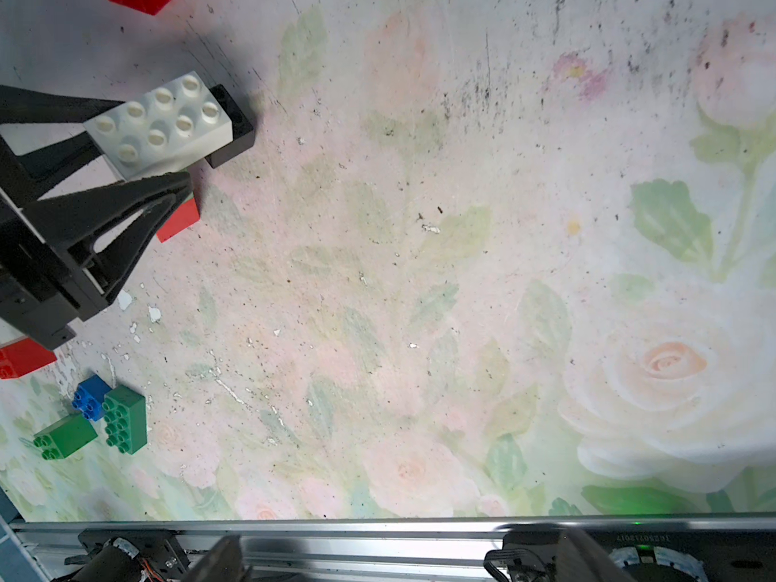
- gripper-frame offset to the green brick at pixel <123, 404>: Left: 0.274 metres, down: 0.154 metres, forward: 0.253 metres
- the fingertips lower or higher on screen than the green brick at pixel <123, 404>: Lower
